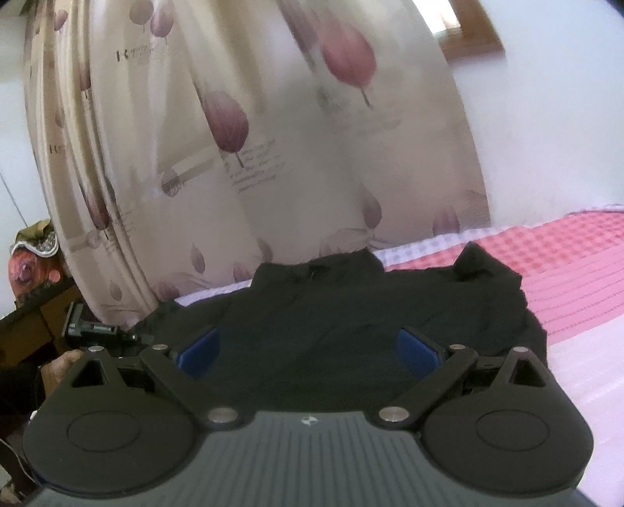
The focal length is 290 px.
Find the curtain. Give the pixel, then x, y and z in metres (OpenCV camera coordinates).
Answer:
(273,137), at (-0.074, -0.250, 0.531)

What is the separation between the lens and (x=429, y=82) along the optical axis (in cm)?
40.9

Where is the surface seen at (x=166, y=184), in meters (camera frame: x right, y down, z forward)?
(-0.392, -0.217, 0.699)

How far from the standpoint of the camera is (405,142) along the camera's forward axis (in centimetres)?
46.1

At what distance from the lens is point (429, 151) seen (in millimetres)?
461

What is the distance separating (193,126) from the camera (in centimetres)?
60.6

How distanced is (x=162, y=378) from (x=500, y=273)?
0.967ft

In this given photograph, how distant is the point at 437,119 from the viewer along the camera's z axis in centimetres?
43.3

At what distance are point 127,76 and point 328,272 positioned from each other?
0.785 m

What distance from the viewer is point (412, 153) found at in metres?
0.467

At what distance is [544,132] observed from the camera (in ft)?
1.240

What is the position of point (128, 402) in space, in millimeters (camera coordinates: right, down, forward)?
(-41, 31, 51)

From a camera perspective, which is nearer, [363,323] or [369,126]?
[363,323]

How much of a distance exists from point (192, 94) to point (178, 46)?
0.510 feet

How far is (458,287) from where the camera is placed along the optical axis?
275mm

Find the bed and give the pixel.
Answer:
(566, 265)

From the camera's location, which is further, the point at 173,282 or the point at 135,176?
the point at 173,282

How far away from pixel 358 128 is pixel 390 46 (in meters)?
0.172

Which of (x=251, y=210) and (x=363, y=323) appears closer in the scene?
(x=363, y=323)
